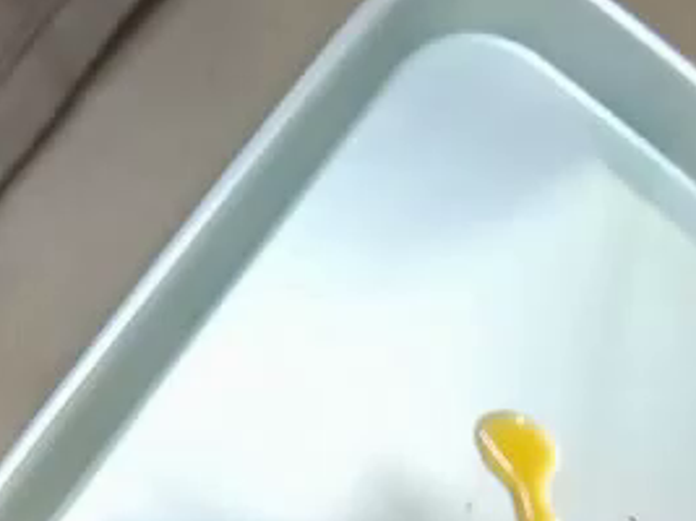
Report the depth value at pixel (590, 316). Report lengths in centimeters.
I'd say 26.7 centimetres.

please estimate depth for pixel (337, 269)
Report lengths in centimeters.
Around 25.6 centimetres.

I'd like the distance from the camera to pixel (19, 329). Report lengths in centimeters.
24.0 centimetres, roughly.

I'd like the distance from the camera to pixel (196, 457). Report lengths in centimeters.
It's roughly 24.0 centimetres from the lens.

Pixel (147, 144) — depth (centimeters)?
Around 25.6 centimetres.

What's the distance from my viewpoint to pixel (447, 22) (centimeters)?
That's 26.7 centimetres.

